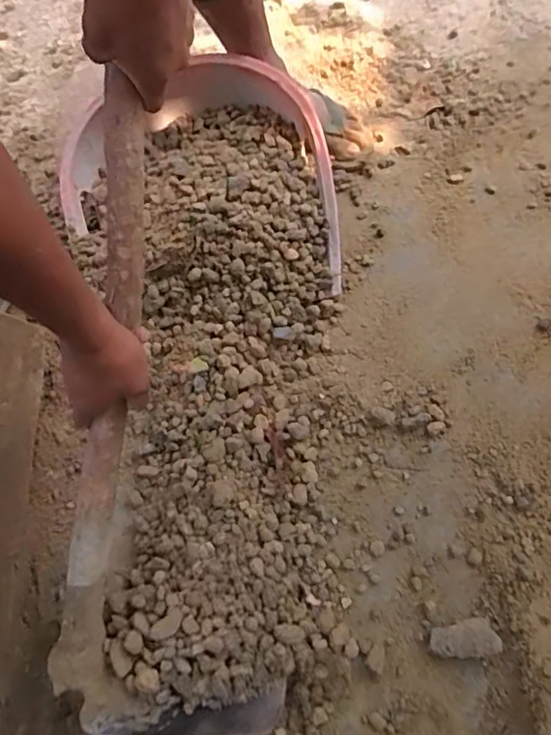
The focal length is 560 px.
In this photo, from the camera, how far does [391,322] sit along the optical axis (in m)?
0.839

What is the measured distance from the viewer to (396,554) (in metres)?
0.742

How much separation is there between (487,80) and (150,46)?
0.812 m

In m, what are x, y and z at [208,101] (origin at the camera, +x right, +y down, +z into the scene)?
(-0.113, -0.447, 0.934)

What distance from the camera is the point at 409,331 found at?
83.2cm

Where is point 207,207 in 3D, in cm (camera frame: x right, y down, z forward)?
(-10.0, -23.6, 81.9)

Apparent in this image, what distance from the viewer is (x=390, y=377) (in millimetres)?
809

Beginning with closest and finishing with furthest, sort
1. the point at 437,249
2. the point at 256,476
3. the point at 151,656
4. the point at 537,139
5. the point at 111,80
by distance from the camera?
the point at 111,80, the point at 151,656, the point at 256,476, the point at 437,249, the point at 537,139

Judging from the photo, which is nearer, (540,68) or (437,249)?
(437,249)

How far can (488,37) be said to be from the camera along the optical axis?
3.458ft

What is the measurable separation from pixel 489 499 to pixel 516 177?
546mm

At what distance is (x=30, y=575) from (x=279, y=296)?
51.4 cm

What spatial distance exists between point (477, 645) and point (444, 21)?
1065 mm

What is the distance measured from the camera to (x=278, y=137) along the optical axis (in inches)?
34.96

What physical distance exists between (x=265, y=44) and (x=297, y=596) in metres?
0.795

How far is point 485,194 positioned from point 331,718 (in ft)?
2.640

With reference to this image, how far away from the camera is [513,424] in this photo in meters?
0.773

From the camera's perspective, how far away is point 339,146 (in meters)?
0.931

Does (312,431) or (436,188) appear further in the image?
(436,188)

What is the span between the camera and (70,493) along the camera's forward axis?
2.609ft

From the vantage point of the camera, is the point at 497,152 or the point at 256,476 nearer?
the point at 256,476

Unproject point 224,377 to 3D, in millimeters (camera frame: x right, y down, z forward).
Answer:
(-72, 14, 794)

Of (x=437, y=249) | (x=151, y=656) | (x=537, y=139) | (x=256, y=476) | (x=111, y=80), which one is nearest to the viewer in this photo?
(x=111, y=80)
